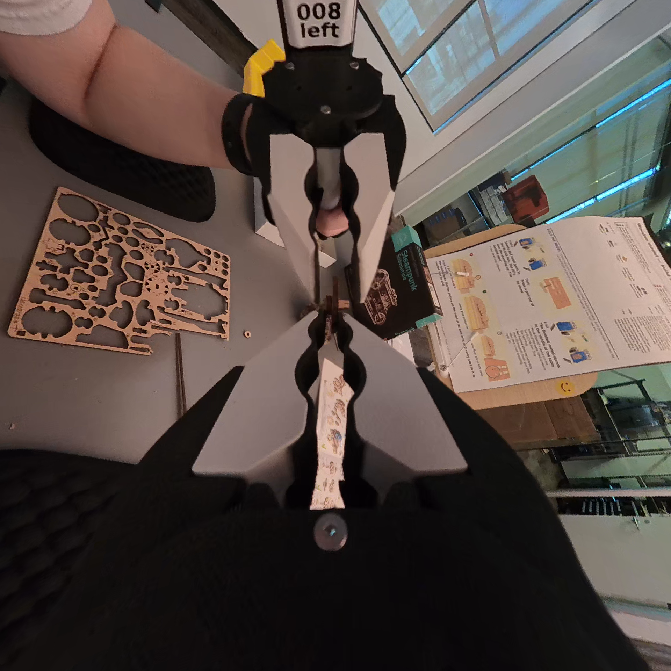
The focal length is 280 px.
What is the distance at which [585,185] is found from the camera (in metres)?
3.99

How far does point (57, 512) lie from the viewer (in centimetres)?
19.8

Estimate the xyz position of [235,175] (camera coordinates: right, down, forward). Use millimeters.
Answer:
(-172, -275, 484)

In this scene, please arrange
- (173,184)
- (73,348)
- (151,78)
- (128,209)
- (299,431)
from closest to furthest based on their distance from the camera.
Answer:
(299,431)
(73,348)
(151,78)
(128,209)
(173,184)

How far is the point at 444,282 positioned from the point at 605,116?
176.74 inches

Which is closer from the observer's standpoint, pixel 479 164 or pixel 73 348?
pixel 73 348

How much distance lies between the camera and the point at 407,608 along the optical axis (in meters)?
0.04

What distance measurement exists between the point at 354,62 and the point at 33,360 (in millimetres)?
326

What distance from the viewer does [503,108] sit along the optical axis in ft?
9.32

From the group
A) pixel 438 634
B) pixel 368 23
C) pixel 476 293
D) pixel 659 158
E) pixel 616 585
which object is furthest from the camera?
pixel 659 158

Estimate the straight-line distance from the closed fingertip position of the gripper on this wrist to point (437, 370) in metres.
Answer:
0.42

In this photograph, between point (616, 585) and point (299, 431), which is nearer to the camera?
point (299, 431)

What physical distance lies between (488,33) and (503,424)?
337.5 cm

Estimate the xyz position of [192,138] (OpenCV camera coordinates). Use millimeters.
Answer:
(-147, -203, 290)

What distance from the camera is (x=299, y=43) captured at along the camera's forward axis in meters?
0.17

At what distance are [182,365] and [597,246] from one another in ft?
2.26

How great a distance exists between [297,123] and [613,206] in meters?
6.43

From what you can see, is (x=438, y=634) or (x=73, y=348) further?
(x=73, y=348)

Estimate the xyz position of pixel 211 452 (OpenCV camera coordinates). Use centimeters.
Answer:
(-3.0, 2.8, 6.8)

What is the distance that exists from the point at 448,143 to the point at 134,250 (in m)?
3.84

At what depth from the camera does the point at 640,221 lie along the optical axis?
0.55 metres

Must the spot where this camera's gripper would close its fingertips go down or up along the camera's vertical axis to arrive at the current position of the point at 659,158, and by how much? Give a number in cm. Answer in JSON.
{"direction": "up", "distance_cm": 233.5}

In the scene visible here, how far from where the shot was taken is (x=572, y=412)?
7.201ft

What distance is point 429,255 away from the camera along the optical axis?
606mm

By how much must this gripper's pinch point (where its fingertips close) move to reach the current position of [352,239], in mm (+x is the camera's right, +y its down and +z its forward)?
(45, -234, 575)

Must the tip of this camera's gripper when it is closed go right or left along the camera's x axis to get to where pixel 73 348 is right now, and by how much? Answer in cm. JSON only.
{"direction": "left", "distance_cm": 23.1}

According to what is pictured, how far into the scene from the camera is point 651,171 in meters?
3.92
